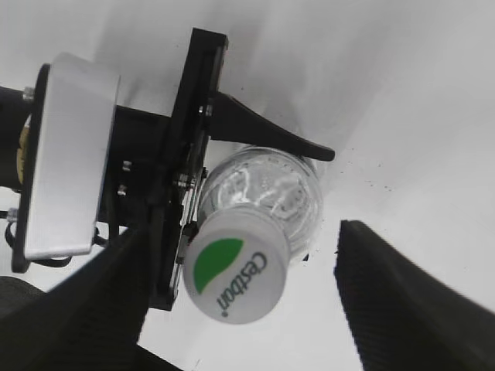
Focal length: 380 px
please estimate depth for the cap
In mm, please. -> 109 mm.
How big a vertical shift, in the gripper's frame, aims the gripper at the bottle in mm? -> Up by 10 mm.
